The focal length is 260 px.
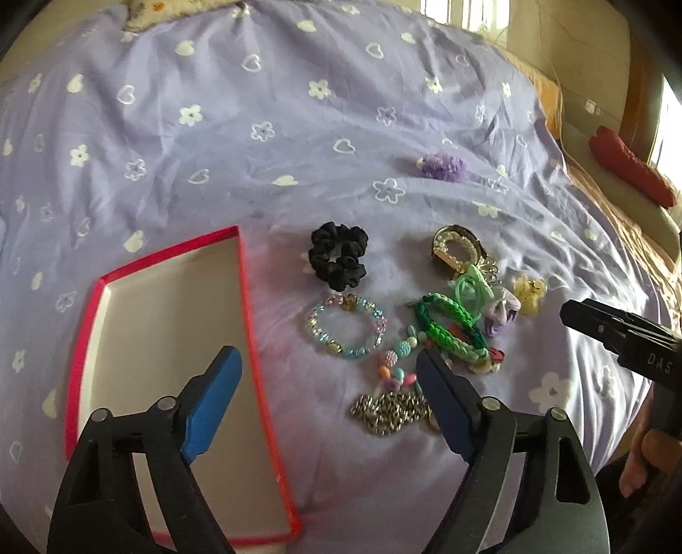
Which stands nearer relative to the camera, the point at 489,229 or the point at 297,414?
the point at 297,414

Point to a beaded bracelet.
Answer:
(346, 326)

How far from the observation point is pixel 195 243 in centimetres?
26.8

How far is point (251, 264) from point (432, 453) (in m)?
0.24

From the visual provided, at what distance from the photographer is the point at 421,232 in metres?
0.29

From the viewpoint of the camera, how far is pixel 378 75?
39.0 cm

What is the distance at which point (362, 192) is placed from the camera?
327 mm

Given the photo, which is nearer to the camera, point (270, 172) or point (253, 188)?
point (253, 188)

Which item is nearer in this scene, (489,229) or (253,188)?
(489,229)

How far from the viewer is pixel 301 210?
310mm

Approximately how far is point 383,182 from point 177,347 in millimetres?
314

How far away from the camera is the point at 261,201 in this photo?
0.32 metres

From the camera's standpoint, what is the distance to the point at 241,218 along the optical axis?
0.31 meters

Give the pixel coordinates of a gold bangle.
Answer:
(456,247)

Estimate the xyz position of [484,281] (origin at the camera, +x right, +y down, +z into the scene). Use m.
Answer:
(0.149, 0.001, 0.220)

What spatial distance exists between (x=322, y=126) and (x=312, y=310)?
1.200 feet

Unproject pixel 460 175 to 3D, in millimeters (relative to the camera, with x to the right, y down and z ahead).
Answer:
(205, -165, 351)

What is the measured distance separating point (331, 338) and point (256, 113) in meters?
0.42

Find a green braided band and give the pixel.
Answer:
(451, 326)

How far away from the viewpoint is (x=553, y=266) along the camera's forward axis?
250mm

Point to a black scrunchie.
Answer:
(338, 255)

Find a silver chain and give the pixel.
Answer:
(390, 411)

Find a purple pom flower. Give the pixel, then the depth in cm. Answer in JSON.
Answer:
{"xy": [441, 164], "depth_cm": 35.1}
